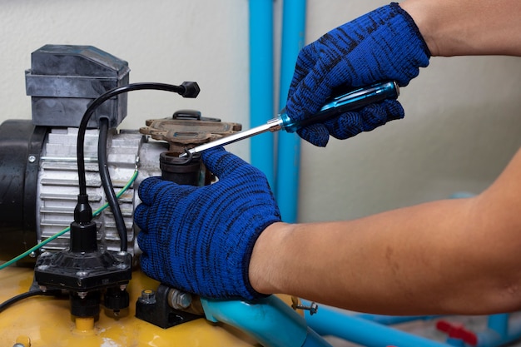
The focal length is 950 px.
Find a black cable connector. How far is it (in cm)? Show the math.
Pixel: (80, 148)
Opposite edges: (75, 228), (148, 83)
Span in the image = √((148 - 75)² + (228 - 83)²) = 162 px
Real span ≈ 13.5 cm
Depth = focal length × real span / span in the image = 950 × 13.5 / 162 = 79.2 cm
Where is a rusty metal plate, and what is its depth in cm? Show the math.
Pixel: (187, 131)
Opposite edges: (139, 131), (240, 129)
Span in the image = √((240 - 139)² + (131 - 129)²) = 101 px
Real span ≈ 9.2 cm
Depth = focal length × real span / span in the image = 950 × 9.2 / 101 = 86.5 cm
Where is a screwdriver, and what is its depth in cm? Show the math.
Pixel: (320, 116)
Opposite edges: (179, 156), (399, 87)
Span in the image = √((399 - 179)² + (156 - 87)²) = 231 px
Real span ≈ 20.9 cm
Depth = focal length × real span / span in the image = 950 × 20.9 / 231 = 86.0 cm
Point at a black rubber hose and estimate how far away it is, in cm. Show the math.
Pixel: (109, 183)
Opposite edges: (99, 120), (122, 250)
Span in the image = √((122 - 99)² + (250 - 120)²) = 132 px
Real span ≈ 11.3 cm
Depth = focal length × real span / span in the image = 950 × 11.3 / 132 = 81.3 cm
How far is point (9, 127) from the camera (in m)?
0.86
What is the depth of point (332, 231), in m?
0.72
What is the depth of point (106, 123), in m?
0.84
